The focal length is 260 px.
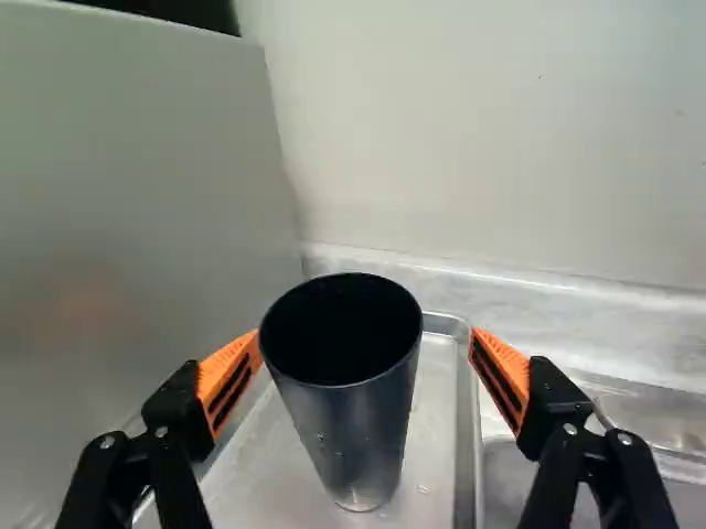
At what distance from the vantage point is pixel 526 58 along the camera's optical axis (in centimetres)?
23.2

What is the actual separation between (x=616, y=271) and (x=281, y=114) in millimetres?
436

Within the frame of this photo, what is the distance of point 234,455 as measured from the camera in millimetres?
240

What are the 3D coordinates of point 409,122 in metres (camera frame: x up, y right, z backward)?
(0.167, 0.051, -0.290)

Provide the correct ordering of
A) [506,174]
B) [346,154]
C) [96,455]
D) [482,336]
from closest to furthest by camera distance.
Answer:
[96,455]
[482,336]
[506,174]
[346,154]

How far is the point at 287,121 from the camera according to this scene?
335 mm

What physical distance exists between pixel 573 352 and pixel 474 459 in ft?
0.670

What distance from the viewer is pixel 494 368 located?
0.145 metres

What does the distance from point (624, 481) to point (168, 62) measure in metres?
0.309

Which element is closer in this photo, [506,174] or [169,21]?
[169,21]

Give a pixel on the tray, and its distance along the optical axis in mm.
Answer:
[440, 442], 240 mm

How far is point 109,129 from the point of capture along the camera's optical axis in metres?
0.145

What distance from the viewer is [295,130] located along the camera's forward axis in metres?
0.338

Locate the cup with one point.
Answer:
(351, 413)

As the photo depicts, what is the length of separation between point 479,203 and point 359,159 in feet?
0.505

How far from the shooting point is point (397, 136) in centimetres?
30.0

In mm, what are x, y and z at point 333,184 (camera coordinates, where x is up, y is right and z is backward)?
(122, -40, -356)

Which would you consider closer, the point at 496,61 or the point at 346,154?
the point at 496,61

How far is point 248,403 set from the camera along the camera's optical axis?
0.274 meters
